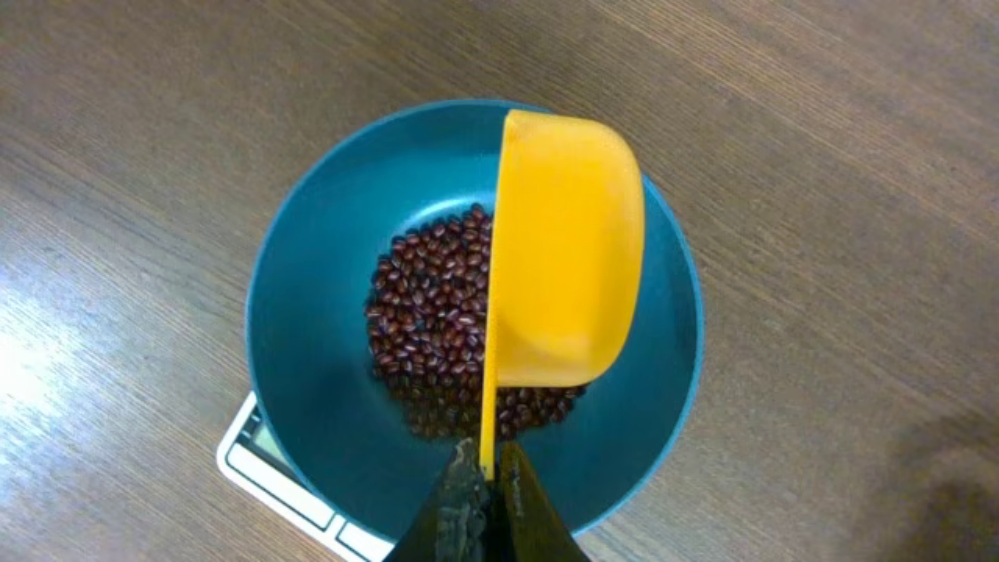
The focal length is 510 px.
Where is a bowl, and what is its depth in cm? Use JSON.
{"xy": [408, 172], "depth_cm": 22.5}
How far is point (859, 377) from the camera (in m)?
0.282
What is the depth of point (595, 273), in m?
0.103
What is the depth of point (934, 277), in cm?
28.5
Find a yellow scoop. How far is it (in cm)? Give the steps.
Position in the image: (570, 211)
Edge pixels: (491, 294), (634, 305)
Apparent size = sqrt((634 - 491)^2 + (305 - 294)^2) = 143 px
Actual size ≈ 3.1 cm
Depth = focal length * actual size / apparent size = 510 * 3.1 / 143 = 11.1 cm
